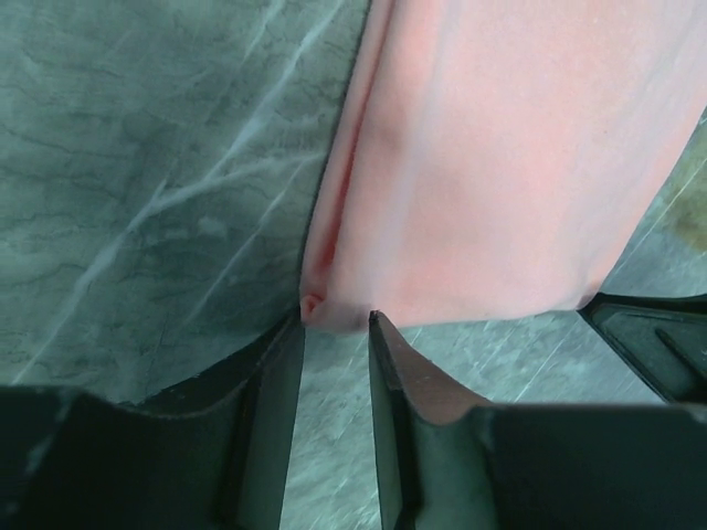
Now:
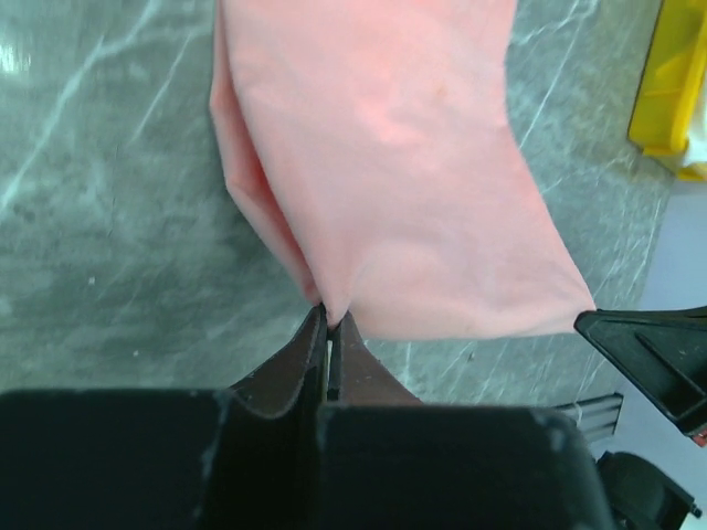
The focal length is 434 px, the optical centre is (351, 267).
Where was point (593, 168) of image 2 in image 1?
[685, 263]
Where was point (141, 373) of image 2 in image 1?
out of view
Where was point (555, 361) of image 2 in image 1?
hidden
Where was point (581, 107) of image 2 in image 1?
[703, 202]
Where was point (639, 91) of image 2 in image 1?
out of view
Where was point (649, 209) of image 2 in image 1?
out of view
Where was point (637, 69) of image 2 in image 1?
out of view
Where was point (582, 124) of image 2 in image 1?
[696, 219]
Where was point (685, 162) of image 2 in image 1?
out of view
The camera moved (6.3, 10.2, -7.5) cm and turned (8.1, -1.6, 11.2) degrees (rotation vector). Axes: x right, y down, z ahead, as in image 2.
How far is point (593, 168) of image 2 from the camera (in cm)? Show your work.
Same point in image 1: (685, 263)
Lens distortion: small
Corrected for the turn = (685, 263) rotated by (-8.1, 1.6, -11.2) degrees = (703, 257)
Parallax in x = 703 - 593 = 110 px
Pixels from centre = 703 - 351 = 352 px
Depth = (focal length * move right - pixels from centre * move ahead) / parallax = (434 * 6.3 - 352 * (-7.5)) / 110 = (2734.2 - (-2640)) / 110 = 5374.2 / 110 = 48.9 cm
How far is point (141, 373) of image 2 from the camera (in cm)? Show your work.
Same point in image 1: out of view, so can't triangulate
Estimated depth ≈ 22.6 cm
